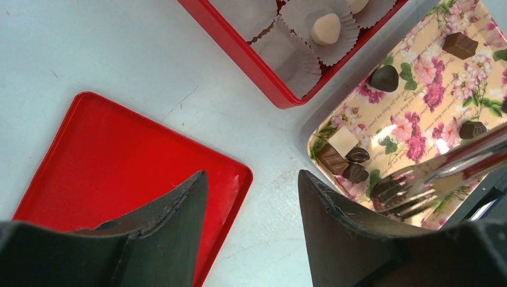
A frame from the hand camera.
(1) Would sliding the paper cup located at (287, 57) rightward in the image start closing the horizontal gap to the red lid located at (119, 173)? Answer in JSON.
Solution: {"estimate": "no"}
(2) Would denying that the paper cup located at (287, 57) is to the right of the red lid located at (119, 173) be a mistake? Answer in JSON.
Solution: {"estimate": "yes"}
